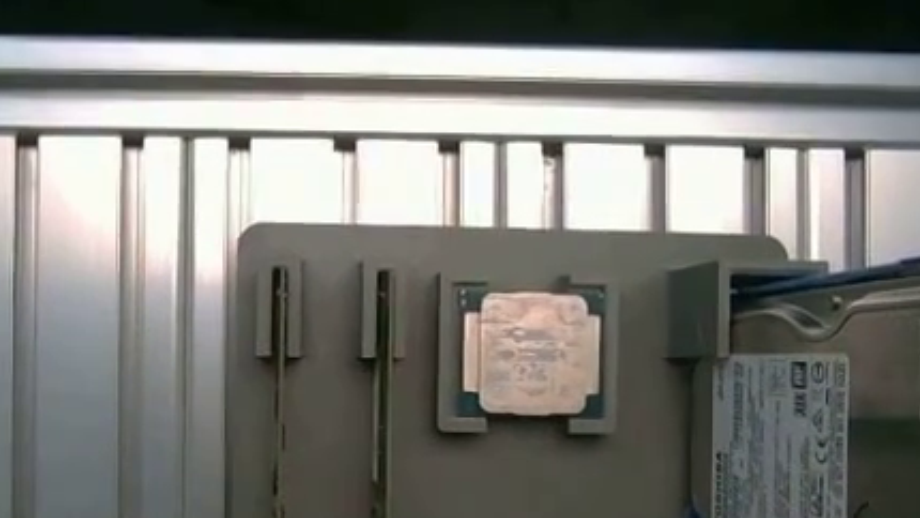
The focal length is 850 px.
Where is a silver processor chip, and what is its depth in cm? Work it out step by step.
Pixel: (535, 339)
Opposite edges: (476, 351), (598, 356)
Size in pixels = sqrt((598 - 476)^2 + (356 - 351)^2) = 122 px
Actual size ≈ 4.4 cm
Depth = focal length * actual size / size in pixels = 850 * 4.4 / 122 = 30.7 cm
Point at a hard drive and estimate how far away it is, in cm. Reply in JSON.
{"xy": [859, 469], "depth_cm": 21.2}
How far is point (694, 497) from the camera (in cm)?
30.3
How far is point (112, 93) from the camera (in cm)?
31.8
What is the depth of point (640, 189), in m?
0.323
